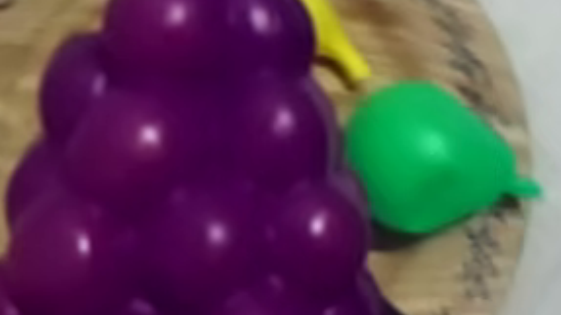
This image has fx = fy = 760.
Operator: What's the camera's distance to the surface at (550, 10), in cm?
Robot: Roughly 43.3 centimeters.
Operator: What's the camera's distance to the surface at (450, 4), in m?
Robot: Roughly 0.416 meters.
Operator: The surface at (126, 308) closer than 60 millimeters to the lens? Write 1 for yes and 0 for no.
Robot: 0
